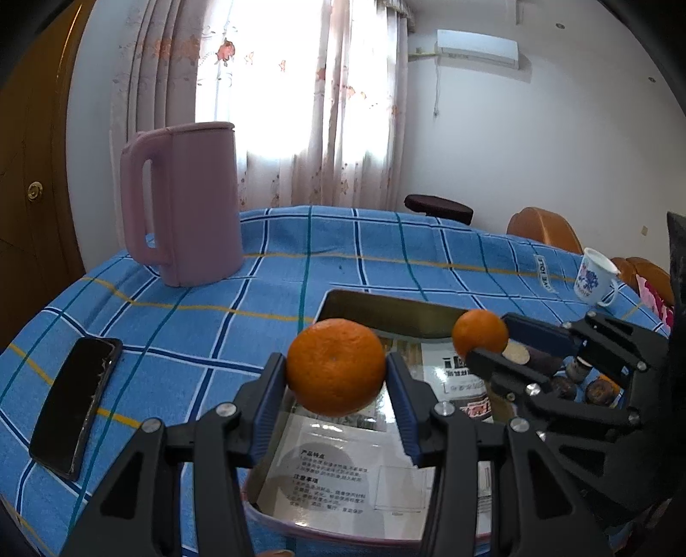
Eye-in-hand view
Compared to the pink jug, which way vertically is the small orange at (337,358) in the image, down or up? down
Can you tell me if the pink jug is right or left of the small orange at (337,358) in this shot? left
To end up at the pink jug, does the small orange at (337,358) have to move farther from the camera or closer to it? farther
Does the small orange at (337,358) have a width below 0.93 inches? Nope.
